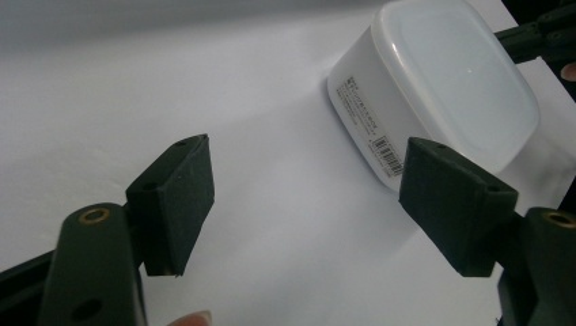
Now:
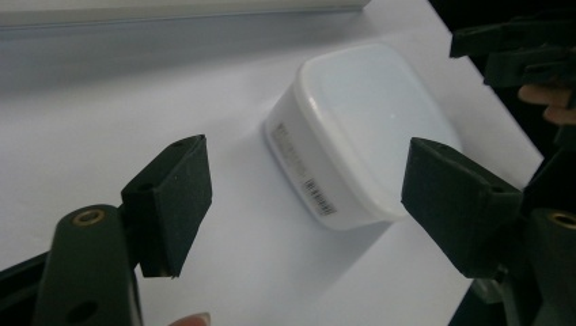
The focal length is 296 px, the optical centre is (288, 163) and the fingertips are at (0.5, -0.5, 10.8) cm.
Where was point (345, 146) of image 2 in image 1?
[429, 97]
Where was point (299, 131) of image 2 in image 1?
[373, 83]
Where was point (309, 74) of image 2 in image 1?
[388, 17]
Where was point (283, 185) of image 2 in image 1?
[346, 146]
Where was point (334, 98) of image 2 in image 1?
[414, 46]
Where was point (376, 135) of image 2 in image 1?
[456, 88]
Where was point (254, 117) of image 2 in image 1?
[315, 75]
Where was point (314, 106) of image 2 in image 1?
[396, 52]
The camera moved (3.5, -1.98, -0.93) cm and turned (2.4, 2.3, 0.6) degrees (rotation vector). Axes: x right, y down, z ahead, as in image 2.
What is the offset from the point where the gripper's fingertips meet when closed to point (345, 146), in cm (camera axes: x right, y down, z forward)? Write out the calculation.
Same point in image 1: (429, 97)
Lens distortion: small
Corrected for the turn = (429, 97) rotated by (-2.4, -2.3, -0.6) degrees = (413, 110)
Disparity in x = 413 - 345 = 68 px
Pixels from centre = 413 - 288 = 125 px
Depth = (focal length × move right - pixels from centre × move ahead) / disparity = (296 × 3.5 - 125 × (-0.93)) / 68 = (1036 - (-116.25)) / 68 = 1152.25 / 68 = 16.9 cm
Right of the camera = (x - centre x) × depth / focal length = (345 - 288) × 16.9 / 296 = 3.3 cm
Down from the camera = (y - centre y) × depth / focal length = (146 - 163) × 16.9 / 296 = -1.0 cm
From the fingertips = (right, down, depth) - fingertips = (3.3, -1.0, 16.9) - (0.5, -0.5, 10.8) = (2.8, -0.5, 6.1) cm
Would the fingertips close on that exact spot? no
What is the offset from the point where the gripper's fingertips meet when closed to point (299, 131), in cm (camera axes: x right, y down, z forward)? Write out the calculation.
Same point in image 1: (373, 83)
Lens distortion: small
Corrected for the turn = (373, 83) rotated by (-2.4, -2.3, -0.6) degrees = (359, 96)
Disparity in x = 359 - 299 = 60 px
Pixels from centre = 359 - 288 = 71 px
Depth = (focal length × move right - pixels from centre × move ahead) / disparity = (296 × 3.5 - 71 × (-0.93)) / 60 = (1036 - (-66.03)) / 60 = 1102.03 / 60 = 18.4 cm
Right of the camera = (x - centre x) × depth / focal length = (299 - 288) × 18.4 / 296 = 0.7 cm
Down from the camera = (y - centre y) × depth / focal length = (131 - 163) × 18.4 / 296 = -2.0 cm
From the fingertips = (right, down, depth) - fingertips = (0.7, -2.0, 18.4) - (0.5, -0.5, 10.8) = (0.2, -1.5, 7.6) cm
Would the fingertips close on that exact spot? no
